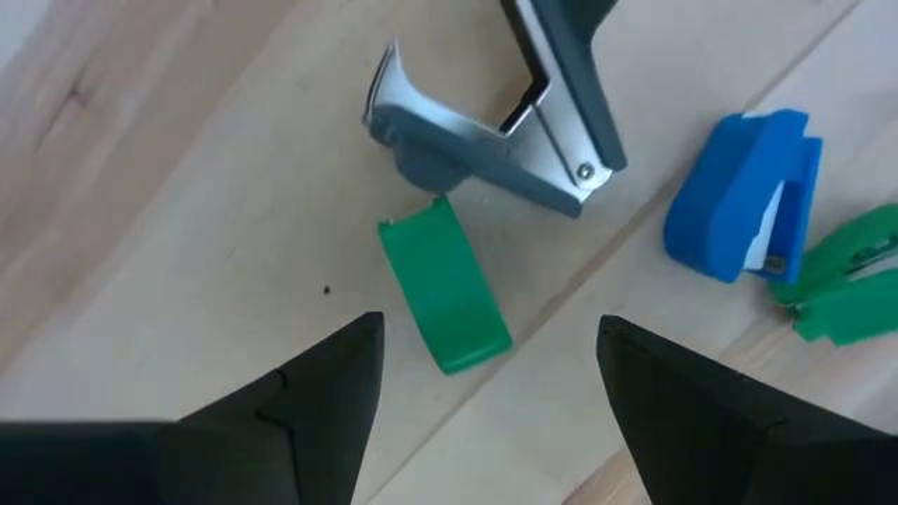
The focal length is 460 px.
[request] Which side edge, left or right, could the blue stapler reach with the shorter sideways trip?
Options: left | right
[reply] right
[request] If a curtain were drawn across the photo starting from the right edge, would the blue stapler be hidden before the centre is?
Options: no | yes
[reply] yes
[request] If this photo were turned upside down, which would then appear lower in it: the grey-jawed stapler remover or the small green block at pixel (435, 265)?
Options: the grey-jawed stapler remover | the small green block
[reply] the grey-jawed stapler remover
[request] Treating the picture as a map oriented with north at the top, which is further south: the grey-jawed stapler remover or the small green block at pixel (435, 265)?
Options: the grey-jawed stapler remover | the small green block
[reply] the small green block
